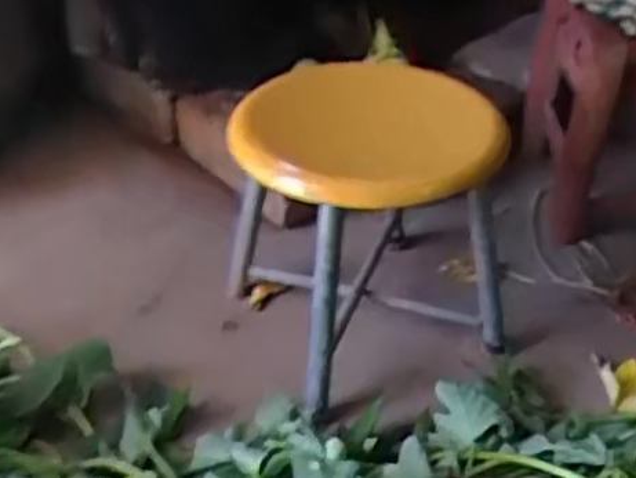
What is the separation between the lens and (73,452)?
0.894 m

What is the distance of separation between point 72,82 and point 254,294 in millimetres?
659

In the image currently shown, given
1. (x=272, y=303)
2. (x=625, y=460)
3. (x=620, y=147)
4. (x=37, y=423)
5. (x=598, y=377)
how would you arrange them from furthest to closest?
(x=620, y=147) > (x=272, y=303) > (x=598, y=377) > (x=37, y=423) > (x=625, y=460)

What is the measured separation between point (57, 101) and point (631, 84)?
1.018 metres

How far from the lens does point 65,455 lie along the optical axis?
893mm

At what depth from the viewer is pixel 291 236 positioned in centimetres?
120.4

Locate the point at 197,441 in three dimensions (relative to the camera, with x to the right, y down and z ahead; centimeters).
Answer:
(-12.1, 20.5, 87.3)

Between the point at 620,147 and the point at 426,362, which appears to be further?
the point at 620,147

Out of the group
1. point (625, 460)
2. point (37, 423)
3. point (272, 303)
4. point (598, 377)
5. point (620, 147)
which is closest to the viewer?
point (625, 460)

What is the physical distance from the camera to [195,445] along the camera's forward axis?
879mm

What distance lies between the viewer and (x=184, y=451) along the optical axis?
899 millimetres

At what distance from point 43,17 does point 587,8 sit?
88.1 centimetres

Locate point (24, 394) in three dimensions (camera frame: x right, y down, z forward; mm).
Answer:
(-320, 169, 943)

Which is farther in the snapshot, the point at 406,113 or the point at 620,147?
the point at 620,147

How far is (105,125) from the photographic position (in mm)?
1599

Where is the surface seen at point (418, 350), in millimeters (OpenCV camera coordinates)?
(122, 135, 1042)

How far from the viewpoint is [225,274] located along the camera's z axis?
110.6cm

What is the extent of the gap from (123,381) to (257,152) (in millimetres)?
297

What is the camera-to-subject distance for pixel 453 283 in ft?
3.934

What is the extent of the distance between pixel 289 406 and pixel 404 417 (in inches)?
5.18

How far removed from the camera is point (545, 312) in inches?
44.46

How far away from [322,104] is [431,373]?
36.6cm

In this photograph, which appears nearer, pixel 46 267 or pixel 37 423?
pixel 37 423
